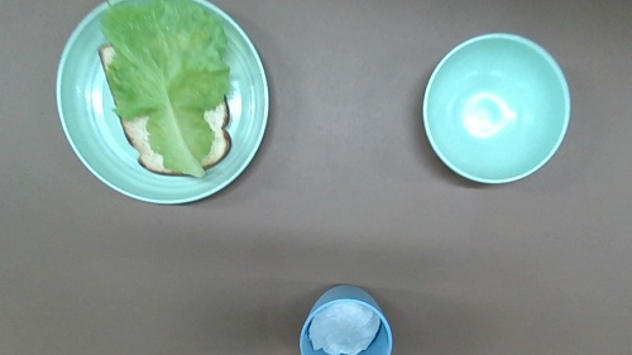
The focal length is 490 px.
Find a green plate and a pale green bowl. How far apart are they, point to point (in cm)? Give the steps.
Green plate: at (92, 128), depth: about 47.6 cm
Pale green bowl: at (497, 105), depth: about 48.6 cm
Offset in the image plane: about 39.9 cm
Depth offset = 48.6 - 47.6 = 1.0 cm
Total distance = sqrt(offset in the image plane^2 + depth offset^2) = sqrt(39.9^2 + 1.0^2) = 39.9 cm
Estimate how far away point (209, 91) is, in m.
0.47
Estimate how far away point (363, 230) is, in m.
0.51
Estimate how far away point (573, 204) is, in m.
0.52
